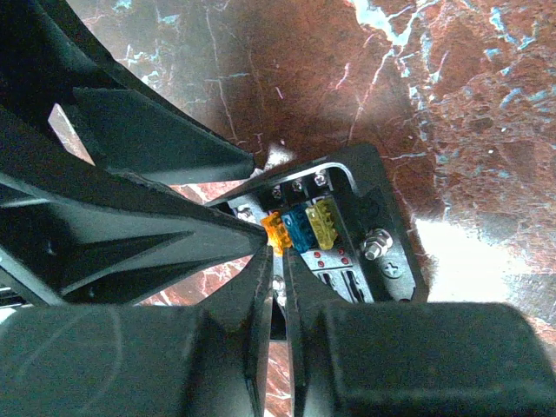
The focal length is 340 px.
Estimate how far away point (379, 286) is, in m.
0.152
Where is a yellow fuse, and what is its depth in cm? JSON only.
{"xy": [321, 221], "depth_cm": 13.8}
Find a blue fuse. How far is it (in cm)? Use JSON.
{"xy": [296, 221], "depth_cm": 14.5}
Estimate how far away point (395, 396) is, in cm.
2.9
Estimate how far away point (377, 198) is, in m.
0.140
